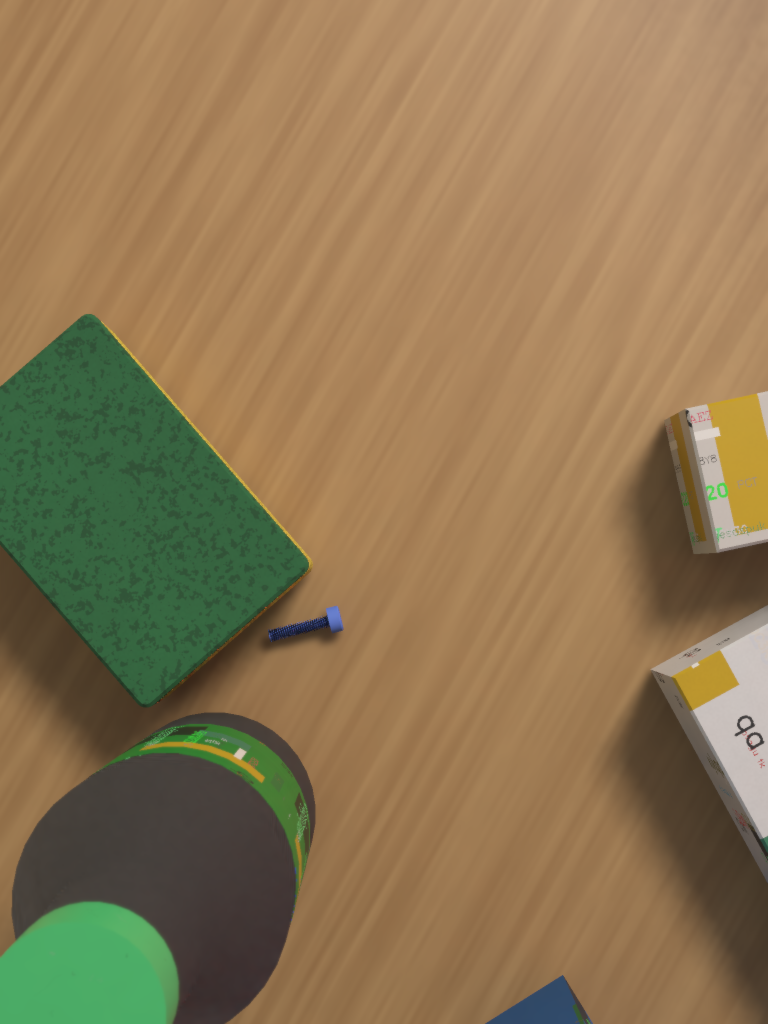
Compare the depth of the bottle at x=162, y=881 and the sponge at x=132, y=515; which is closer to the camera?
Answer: bottle
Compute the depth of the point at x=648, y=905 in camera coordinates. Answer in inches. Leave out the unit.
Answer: 19.9
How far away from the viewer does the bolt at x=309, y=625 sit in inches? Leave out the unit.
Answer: 19.8
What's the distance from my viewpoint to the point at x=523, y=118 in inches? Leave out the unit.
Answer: 20.2
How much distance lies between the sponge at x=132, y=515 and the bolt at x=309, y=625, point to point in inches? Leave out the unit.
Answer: 2.5
